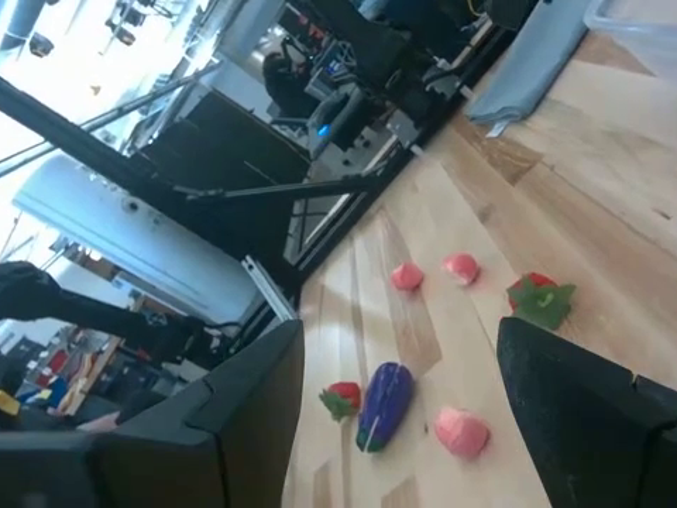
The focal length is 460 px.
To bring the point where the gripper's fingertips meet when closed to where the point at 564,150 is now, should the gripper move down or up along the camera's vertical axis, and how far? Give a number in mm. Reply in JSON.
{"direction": "up", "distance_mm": 110}

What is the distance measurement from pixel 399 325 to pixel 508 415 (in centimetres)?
18.5

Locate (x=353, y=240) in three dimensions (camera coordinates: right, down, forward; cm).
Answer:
(2.4, -2.1, 72.6)

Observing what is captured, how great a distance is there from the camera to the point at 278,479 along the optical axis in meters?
0.09

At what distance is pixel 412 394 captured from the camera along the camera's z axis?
1.239 ft

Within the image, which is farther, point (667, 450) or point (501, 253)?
point (501, 253)

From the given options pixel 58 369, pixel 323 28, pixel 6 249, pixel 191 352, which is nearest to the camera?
pixel 323 28

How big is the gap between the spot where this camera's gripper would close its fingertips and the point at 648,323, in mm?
203

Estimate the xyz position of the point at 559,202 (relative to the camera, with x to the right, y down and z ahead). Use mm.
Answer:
(178, -41, 361)

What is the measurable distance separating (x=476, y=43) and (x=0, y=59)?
4053 mm

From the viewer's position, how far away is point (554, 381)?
78mm

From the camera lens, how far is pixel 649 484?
56 mm

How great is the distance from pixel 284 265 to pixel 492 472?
1.899 ft

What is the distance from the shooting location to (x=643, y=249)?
269 millimetres

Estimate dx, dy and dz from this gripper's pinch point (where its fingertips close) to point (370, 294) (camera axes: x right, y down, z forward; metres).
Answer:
(0.024, 0.030, 0.455)

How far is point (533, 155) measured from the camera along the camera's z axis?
0.43 metres

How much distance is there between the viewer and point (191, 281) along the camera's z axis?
4023mm

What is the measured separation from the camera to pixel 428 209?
0.56 metres

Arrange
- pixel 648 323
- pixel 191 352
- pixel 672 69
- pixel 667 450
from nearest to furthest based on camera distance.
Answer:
1. pixel 667 450
2. pixel 648 323
3. pixel 672 69
4. pixel 191 352

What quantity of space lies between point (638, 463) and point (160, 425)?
0.207 ft

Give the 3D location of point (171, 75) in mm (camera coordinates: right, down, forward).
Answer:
(-1502, -1610, 4208)

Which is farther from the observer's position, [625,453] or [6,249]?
[6,249]

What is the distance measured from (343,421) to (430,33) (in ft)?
2.94

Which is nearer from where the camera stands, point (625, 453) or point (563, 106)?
point (625, 453)

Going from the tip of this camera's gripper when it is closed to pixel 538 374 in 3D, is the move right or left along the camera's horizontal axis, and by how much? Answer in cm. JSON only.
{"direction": "right", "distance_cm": 2.2}

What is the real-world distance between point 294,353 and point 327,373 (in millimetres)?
460

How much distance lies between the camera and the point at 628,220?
0.29 m
